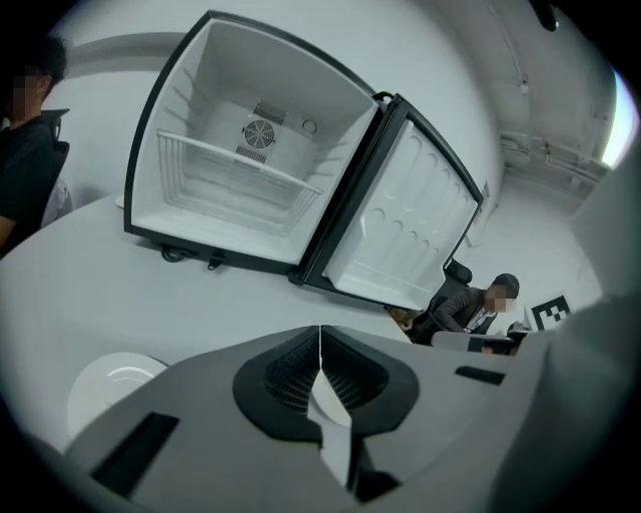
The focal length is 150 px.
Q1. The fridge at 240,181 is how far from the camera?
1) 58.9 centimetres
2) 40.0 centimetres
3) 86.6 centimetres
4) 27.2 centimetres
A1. 2

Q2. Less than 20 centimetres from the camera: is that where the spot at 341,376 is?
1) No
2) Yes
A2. 2

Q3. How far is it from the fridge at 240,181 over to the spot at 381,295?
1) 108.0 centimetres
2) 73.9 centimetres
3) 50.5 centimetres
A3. 3

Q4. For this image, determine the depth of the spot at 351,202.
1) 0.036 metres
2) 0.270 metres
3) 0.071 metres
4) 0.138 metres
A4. 2

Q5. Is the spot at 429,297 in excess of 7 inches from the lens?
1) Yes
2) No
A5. 1

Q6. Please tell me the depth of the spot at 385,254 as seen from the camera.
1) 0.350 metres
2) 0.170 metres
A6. 1

